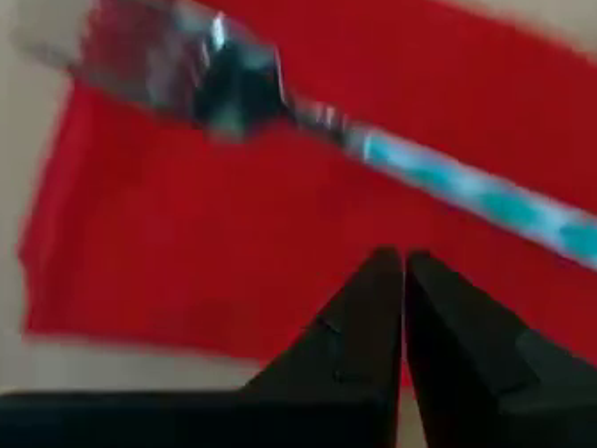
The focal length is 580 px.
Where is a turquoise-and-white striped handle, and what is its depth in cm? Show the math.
Location: (560, 226)
Edges: (496, 224), (513, 184)
Apparent span = sqrt((513 - 496)^2 + (224 - 184)^2) = 43 px
Actual span ≈ 1.5 cm
Depth = focal length * actual span / apparent span = 580 * 1.5 / 43 = 20.2 cm
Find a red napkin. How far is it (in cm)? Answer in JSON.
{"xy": [199, 235], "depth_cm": 16.8}
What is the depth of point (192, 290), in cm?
17.0
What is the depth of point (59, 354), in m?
0.162
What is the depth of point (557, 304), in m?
0.214
